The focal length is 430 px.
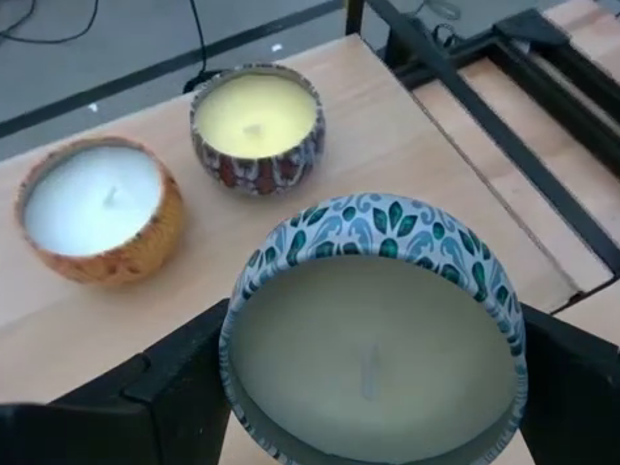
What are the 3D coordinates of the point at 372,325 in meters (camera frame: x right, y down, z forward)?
(0.013, 0.019, 0.084)

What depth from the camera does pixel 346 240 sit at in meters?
0.07

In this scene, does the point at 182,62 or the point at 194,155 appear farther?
the point at 182,62

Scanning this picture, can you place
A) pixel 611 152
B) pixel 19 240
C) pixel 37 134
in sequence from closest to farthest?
pixel 19 240, pixel 611 152, pixel 37 134

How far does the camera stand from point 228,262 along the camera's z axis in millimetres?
190

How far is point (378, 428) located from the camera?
92mm

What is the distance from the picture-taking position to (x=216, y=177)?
19.3cm

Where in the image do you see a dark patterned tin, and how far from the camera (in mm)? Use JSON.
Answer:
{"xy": [256, 123], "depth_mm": 186}

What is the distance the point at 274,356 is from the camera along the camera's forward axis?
3.54 inches

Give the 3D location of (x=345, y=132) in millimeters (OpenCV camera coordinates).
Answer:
(19, -52, 224)

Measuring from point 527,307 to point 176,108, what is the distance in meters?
0.20

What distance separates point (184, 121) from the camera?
0.742 feet

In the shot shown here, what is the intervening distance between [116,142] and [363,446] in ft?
0.49

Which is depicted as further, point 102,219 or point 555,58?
point 555,58

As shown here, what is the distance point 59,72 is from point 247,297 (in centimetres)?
189.3

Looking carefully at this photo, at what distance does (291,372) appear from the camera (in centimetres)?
9.1

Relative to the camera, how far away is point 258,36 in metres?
1.70

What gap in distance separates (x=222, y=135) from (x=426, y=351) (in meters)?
0.13

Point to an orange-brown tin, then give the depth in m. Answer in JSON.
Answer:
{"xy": [100, 210], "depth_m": 0.163}
